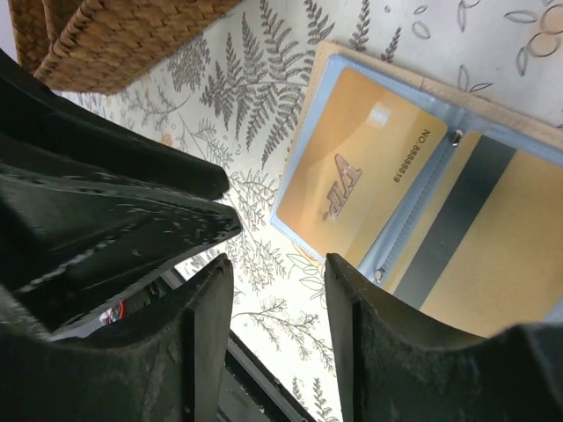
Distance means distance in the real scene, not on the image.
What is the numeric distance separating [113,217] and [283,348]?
0.505 ft

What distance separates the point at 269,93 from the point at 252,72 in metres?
0.02

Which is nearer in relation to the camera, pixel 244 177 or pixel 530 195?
pixel 530 195

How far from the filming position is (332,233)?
194mm

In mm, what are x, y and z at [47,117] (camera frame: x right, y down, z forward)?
(-87, -35, 140)

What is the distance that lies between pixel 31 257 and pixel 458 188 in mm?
157

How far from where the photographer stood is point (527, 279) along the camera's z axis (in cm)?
13.3

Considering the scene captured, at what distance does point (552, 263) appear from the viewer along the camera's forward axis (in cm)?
12.8

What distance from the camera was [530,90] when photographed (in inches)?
5.25

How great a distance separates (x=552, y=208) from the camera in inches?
4.94

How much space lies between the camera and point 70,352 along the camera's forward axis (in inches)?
1.62

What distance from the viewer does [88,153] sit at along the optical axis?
0.490ft

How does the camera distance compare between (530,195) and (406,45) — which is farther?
(406,45)

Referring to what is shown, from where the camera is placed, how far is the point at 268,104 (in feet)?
0.75

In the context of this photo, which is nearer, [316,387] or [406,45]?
[406,45]

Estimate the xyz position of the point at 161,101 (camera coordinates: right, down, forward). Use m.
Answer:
(-0.101, -0.092, 0.320)

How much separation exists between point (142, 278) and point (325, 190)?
95 mm
